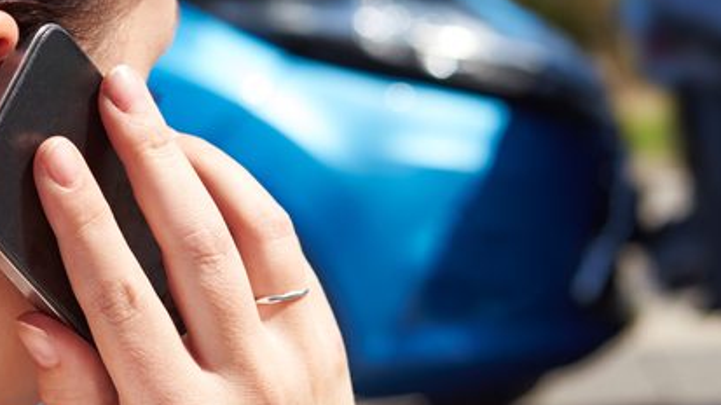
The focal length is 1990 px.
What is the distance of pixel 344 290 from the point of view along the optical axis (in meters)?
3.65

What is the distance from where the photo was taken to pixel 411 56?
12.5 feet

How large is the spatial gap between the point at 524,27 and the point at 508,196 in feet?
1.62

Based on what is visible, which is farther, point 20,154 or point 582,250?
point 582,250

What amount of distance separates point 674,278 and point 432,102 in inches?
25.7

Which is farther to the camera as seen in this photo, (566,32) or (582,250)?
(566,32)

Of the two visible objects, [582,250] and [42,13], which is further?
[582,250]

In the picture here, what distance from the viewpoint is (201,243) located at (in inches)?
38.9

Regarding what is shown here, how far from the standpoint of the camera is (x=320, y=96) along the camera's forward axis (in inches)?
144

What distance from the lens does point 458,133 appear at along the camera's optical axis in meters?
3.80

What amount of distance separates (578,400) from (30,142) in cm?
477

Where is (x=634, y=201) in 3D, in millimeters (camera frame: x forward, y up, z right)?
(4233, 2, 585)

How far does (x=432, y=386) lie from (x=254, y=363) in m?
2.80

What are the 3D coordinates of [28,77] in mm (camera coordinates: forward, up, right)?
(956, 59, -158)

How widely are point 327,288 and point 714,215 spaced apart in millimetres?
799

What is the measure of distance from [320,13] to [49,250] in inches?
110

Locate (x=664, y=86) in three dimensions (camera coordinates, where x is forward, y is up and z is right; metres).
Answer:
(3.95, 0.23, 0.60)

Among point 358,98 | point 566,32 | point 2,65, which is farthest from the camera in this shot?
point 566,32

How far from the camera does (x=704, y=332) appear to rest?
7.01 metres

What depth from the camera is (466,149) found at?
379cm

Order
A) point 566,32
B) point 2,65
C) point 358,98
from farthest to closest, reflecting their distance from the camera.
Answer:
point 566,32, point 358,98, point 2,65

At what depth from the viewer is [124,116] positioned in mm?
1015

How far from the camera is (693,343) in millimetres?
6745
